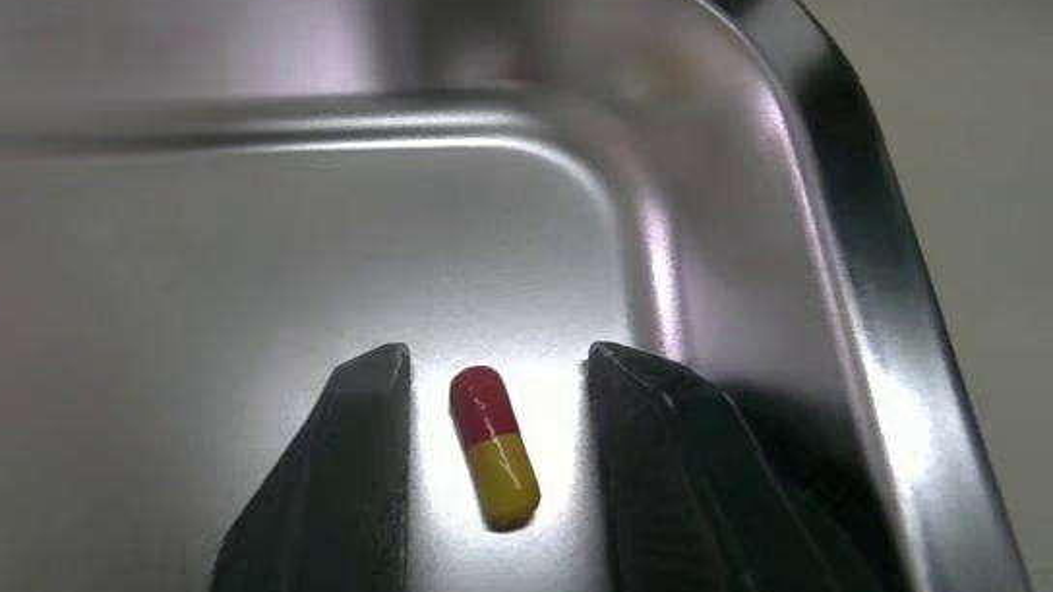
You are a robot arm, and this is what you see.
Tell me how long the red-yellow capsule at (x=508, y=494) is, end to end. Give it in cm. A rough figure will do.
2
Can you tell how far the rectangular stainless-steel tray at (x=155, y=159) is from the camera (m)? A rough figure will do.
0.13
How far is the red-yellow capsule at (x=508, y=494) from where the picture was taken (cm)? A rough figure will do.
10
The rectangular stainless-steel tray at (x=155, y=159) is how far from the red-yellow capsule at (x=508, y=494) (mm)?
79
